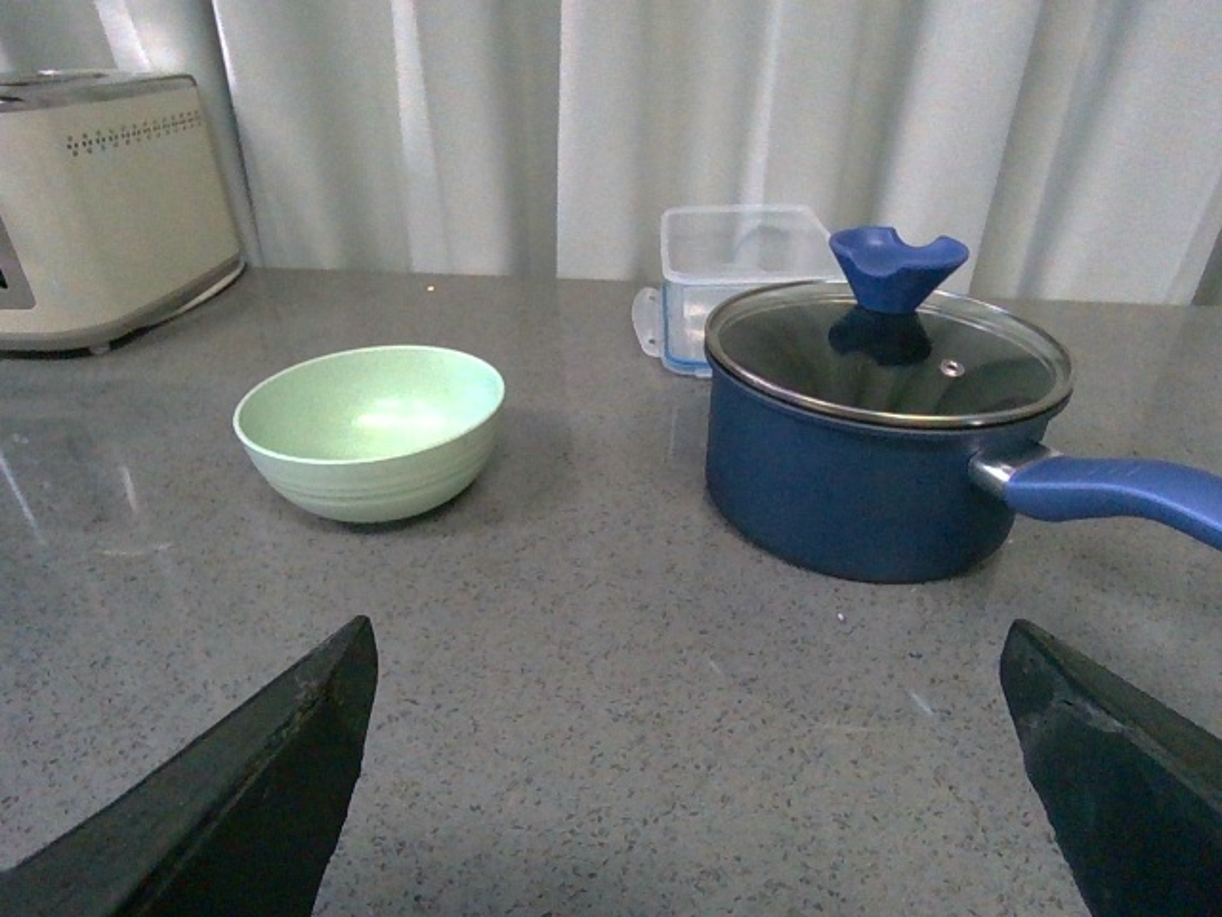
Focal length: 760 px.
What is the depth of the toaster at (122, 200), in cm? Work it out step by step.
True span ≈ 19.7 cm
Endpoints: (122, 73), (122, 335)
Apparent span = 335 - 73 = 262 px
Depth = focal length * true span / apparent span = 760 * 19.7 / 262 = 57.1 cm
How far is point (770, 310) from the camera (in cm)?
38.2
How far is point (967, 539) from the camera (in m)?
0.33
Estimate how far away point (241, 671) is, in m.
0.30
